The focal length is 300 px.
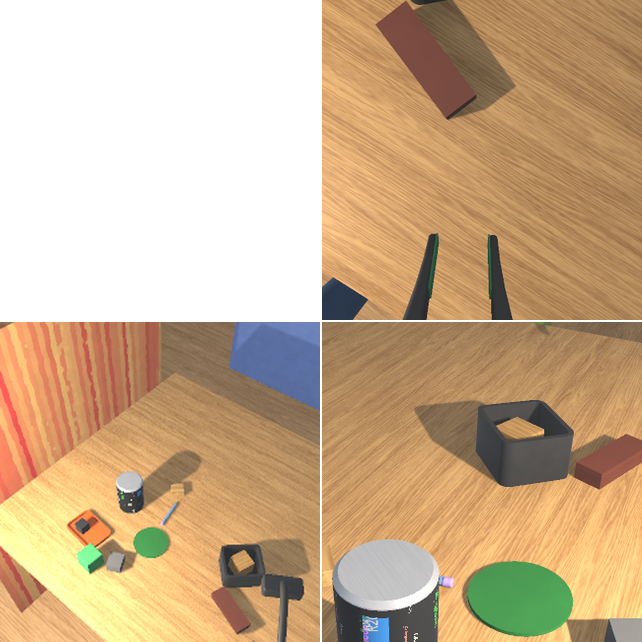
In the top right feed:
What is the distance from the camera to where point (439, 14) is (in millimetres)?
307

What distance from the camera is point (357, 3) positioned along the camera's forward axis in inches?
12.09

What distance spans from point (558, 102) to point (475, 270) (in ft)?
0.65

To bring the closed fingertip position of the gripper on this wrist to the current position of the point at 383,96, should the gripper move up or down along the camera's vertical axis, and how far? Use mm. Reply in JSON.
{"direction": "up", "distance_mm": 106}

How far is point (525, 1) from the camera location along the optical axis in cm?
30.7

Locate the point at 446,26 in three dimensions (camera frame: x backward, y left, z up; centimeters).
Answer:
(-30.8, 3.7, 13.8)

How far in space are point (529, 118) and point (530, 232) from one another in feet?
0.40

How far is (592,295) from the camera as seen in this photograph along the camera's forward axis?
319 millimetres

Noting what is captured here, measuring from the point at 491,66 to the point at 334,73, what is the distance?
0.16m

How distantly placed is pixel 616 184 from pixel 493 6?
22.4 centimetres

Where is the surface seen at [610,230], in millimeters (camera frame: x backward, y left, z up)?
(-316, -135, -74)

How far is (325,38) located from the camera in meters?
0.31

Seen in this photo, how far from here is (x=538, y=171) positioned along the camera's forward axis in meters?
0.31

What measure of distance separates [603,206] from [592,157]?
0.05 meters

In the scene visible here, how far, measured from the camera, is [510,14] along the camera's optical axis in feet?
1.01

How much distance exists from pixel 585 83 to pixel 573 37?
1.94 inches

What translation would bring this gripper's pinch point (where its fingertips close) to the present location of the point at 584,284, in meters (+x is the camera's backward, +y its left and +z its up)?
(-0.168, -0.118, -0.093)

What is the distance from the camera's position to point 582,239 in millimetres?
316

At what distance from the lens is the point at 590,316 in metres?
0.32

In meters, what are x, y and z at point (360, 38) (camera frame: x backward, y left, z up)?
(-0.308, 0.126, 0.126)
